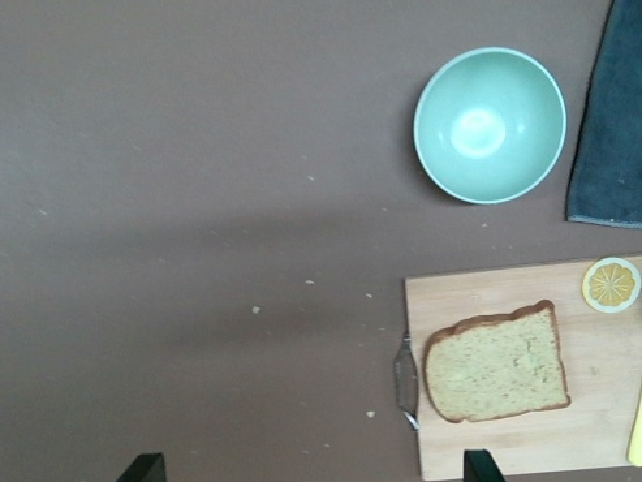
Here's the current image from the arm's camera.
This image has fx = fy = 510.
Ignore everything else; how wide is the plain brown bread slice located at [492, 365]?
It's about 14.1 cm across.

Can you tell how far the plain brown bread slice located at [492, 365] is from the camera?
That's 53.4 cm.

